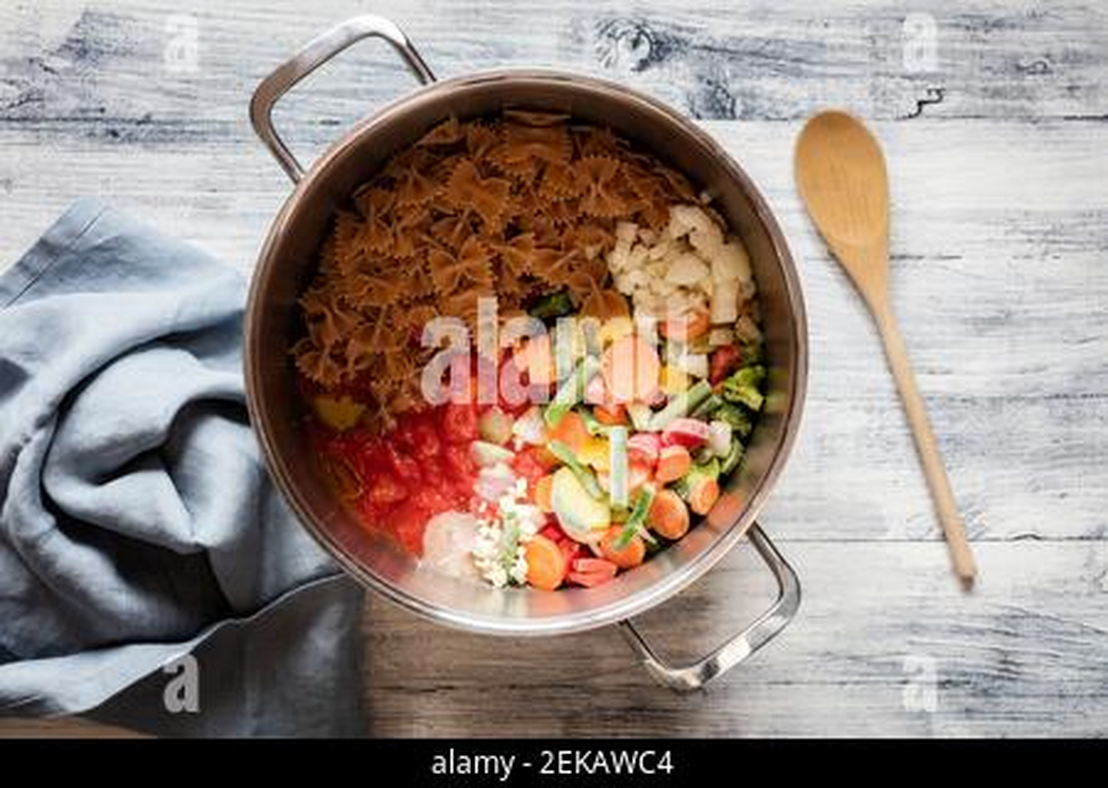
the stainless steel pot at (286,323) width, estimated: 282 millimetres
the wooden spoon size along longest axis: 269 millimetres
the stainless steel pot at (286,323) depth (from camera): 936 millimetres
